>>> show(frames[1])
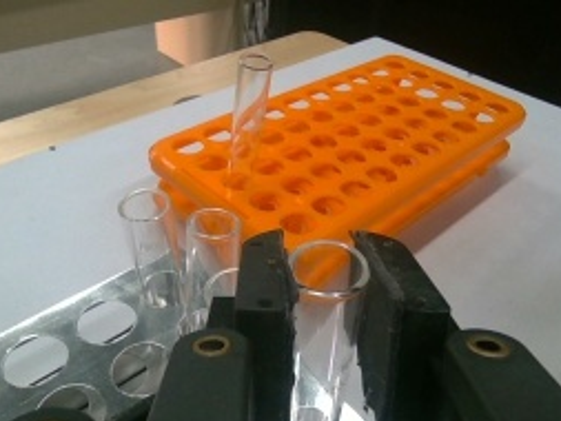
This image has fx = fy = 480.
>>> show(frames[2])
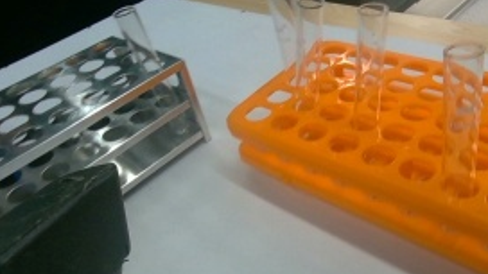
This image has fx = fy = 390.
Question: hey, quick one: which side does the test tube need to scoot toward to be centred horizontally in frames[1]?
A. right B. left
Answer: A. right

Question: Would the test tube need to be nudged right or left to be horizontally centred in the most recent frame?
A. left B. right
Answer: A. left

